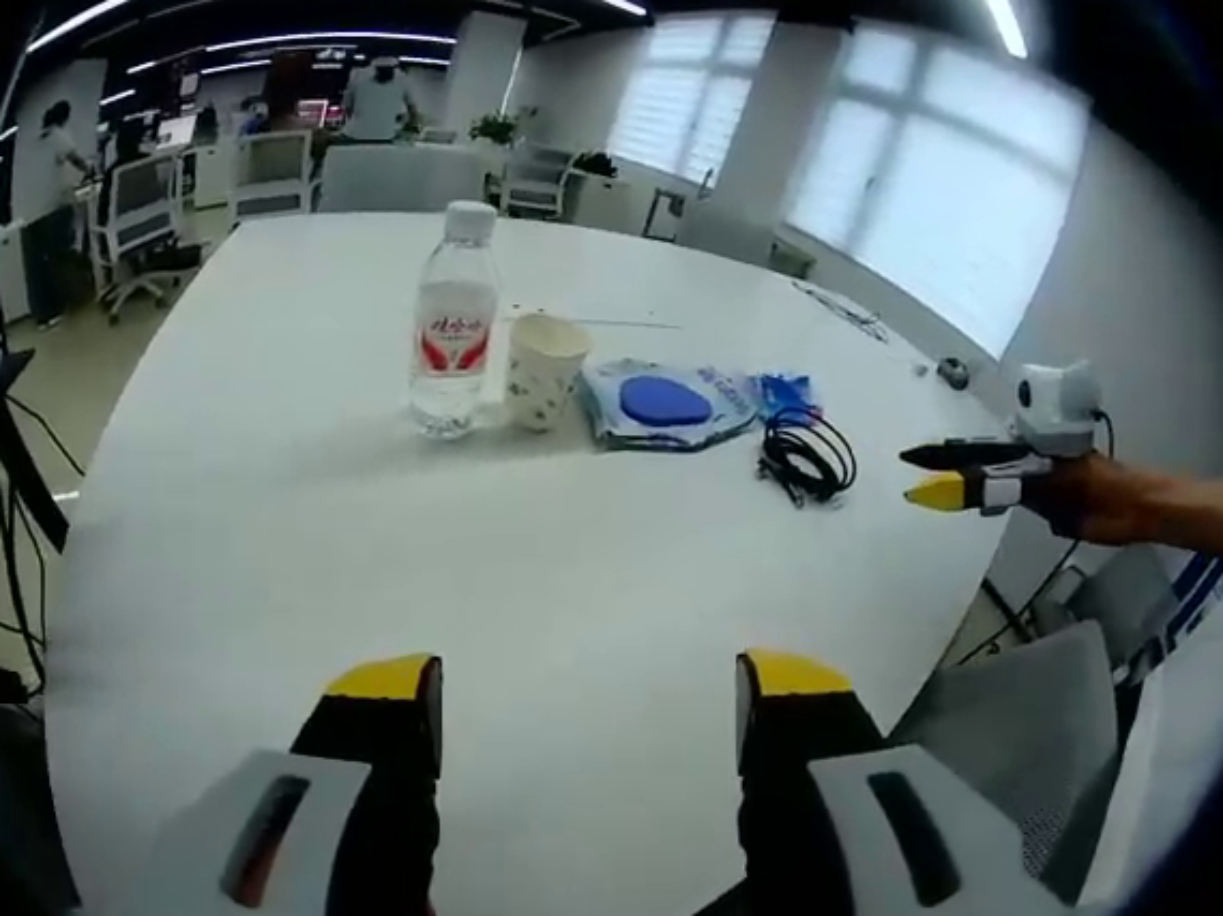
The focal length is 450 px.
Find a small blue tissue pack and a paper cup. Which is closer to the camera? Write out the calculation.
Small blue tissue pack: at (788, 397), depth ≈ 55.4 cm
Paper cup: at (546, 365), depth ≈ 32.9 cm
Depths: 32.9 < 55.4
Closer: paper cup
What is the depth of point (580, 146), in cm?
413.5
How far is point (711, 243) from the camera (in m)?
1.68
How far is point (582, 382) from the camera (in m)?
0.43
